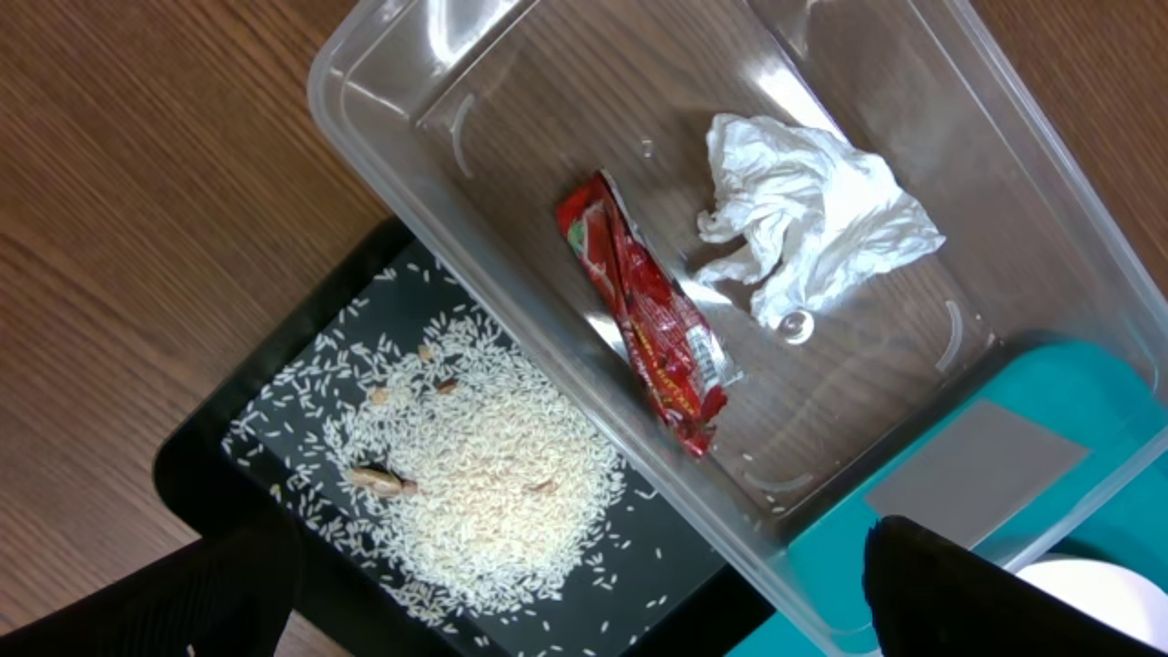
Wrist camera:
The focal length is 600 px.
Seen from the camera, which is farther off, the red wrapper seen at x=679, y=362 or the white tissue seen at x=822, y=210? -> I'd go with the red wrapper.
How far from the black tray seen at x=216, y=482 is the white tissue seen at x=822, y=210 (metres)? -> Best guess: 0.318 m.
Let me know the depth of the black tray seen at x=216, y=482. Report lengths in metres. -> I'd say 0.299 m.
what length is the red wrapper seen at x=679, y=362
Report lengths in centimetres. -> It comes to about 13.2 cm.
